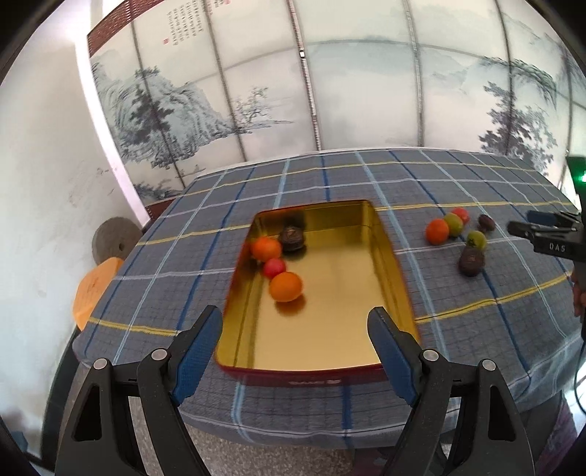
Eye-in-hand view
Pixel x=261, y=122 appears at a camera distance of 39.8 inches.
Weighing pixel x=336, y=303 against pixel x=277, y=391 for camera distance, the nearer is pixel x=277, y=391.
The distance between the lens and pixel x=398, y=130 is 33.2 inches.
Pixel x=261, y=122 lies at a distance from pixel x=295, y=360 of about 43.8 inches.
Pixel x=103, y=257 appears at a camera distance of 43.6 inches.
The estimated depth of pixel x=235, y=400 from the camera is 7.1 inches.
